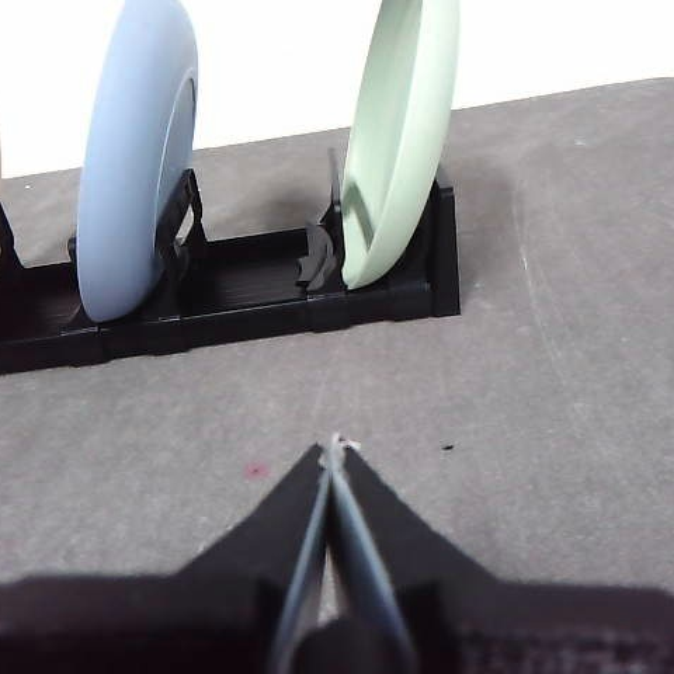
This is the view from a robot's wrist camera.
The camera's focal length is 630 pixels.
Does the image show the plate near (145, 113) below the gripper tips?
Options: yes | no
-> no
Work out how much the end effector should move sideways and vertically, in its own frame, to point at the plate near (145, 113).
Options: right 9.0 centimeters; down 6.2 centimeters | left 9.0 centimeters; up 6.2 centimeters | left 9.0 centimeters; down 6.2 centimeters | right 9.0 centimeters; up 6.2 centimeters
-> left 9.0 centimeters; up 6.2 centimeters
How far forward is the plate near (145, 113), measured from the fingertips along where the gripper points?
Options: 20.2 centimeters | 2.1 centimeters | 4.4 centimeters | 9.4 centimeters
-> 20.2 centimeters
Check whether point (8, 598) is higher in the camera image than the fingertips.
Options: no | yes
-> no
